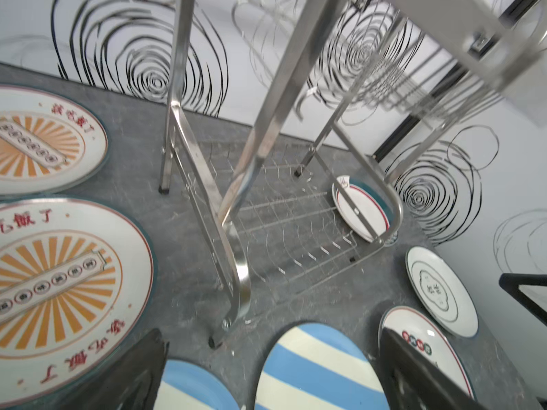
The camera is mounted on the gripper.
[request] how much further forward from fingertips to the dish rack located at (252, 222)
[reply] approximately 30.3 centimetres
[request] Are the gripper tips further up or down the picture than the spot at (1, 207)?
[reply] down
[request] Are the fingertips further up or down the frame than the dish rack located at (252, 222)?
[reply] down
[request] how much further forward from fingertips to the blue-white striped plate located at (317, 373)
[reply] approximately 12.6 centimetres
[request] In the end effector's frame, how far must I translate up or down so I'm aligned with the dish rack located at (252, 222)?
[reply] down 12.3 centimetres
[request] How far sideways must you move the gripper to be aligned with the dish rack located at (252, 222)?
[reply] left 3.2 centimetres
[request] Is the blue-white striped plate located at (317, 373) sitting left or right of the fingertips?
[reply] right
